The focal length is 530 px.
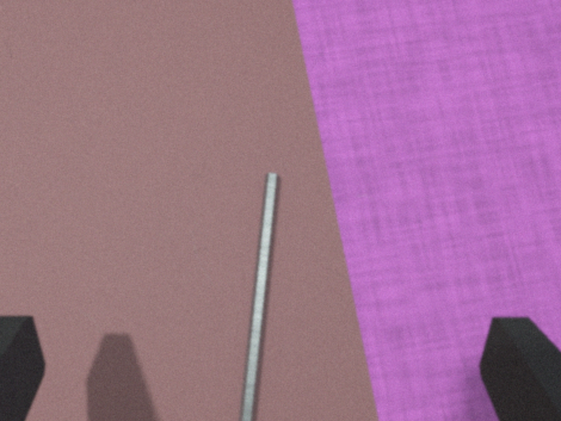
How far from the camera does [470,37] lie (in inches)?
6.00

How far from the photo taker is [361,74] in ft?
0.482

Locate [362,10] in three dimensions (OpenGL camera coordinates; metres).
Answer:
(0.023, 0.057, -0.151)

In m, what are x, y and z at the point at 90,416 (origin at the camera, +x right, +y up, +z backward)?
(-0.045, -0.048, -0.124)

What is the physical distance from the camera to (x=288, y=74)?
14.5cm

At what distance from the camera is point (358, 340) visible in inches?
5.27

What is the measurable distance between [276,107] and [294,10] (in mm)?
30

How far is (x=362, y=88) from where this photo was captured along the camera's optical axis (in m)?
0.146

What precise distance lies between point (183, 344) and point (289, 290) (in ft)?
0.096

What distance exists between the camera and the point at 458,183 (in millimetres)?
144

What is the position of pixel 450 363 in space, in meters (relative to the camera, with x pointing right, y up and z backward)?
(0.042, -0.038, -0.135)

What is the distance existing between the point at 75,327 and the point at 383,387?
0.076 m

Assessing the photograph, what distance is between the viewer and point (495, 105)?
5.87 inches

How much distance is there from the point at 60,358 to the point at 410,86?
0.115 meters

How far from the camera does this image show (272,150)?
0.141 m

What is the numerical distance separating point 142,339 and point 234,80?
0.072 meters

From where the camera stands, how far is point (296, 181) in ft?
0.458
